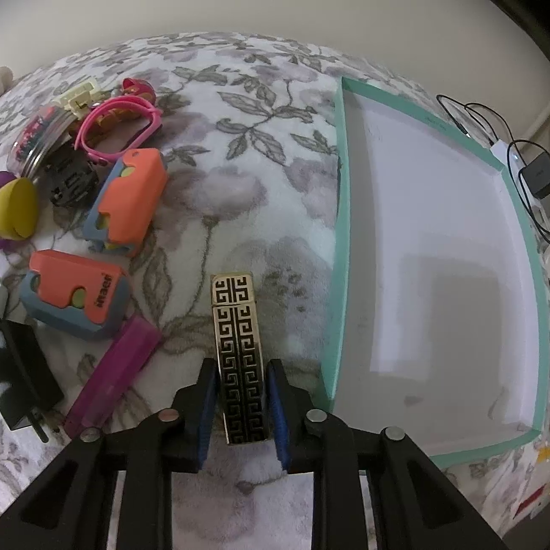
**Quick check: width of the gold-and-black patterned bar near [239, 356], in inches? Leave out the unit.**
0.8

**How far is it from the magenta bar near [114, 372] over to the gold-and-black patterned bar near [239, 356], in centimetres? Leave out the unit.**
6.3

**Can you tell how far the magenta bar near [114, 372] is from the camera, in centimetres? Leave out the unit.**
11.5

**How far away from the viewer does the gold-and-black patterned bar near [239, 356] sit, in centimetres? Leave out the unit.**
11.3

